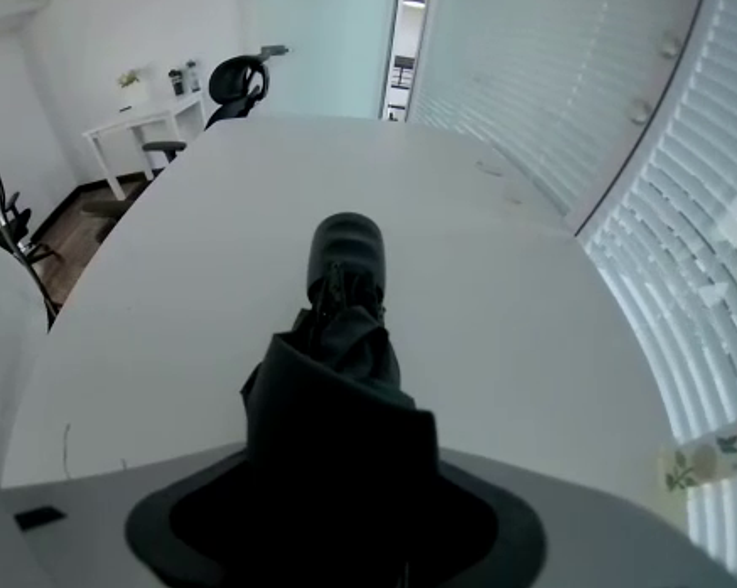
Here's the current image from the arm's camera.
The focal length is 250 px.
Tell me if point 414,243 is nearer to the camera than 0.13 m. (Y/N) N
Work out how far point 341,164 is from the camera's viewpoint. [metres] 0.333 m, roughly.
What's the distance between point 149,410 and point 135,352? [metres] Close to 0.048 m.
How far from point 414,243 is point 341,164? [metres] My estimate is 0.175 m.
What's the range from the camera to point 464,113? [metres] 0.700 m from the camera.
